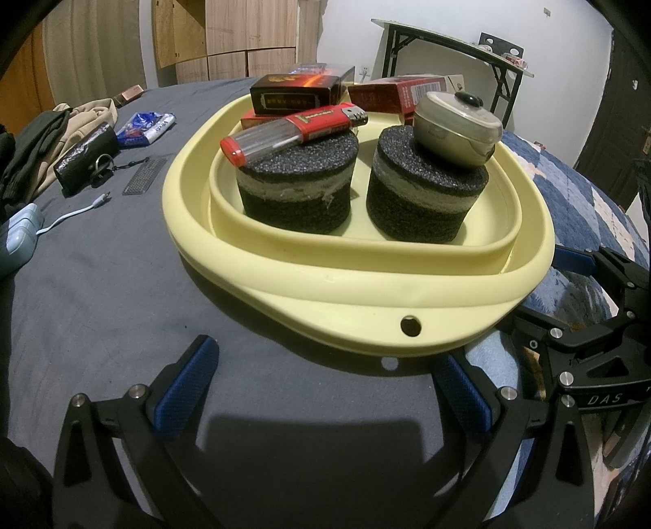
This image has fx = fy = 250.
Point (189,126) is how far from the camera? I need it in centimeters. That's 21.5 centimeters.
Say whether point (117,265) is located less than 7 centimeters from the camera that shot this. no
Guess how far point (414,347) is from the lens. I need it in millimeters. I'd estimate 76 millimeters.
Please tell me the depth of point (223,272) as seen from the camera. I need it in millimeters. It's about 89 millimeters away.
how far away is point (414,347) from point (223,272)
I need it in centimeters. My estimate is 7.3 centimeters.
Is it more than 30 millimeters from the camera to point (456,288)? yes
